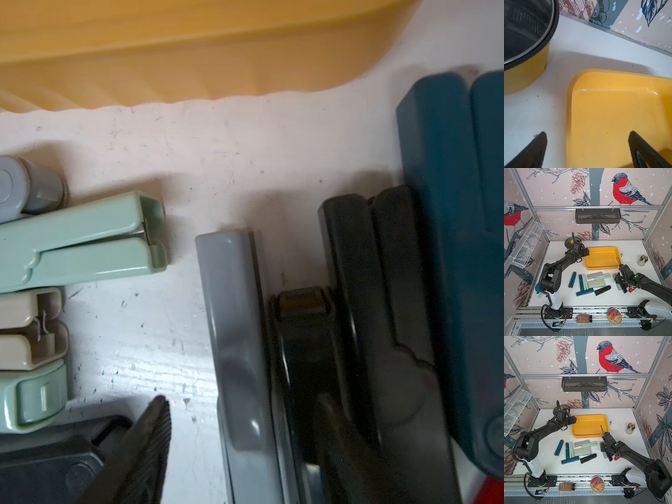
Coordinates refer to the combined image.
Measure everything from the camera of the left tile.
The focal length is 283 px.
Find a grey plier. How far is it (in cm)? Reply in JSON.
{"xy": [234, 306], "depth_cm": 11.0}
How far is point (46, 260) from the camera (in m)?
0.14
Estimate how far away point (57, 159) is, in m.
0.17
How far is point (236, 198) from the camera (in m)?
0.15
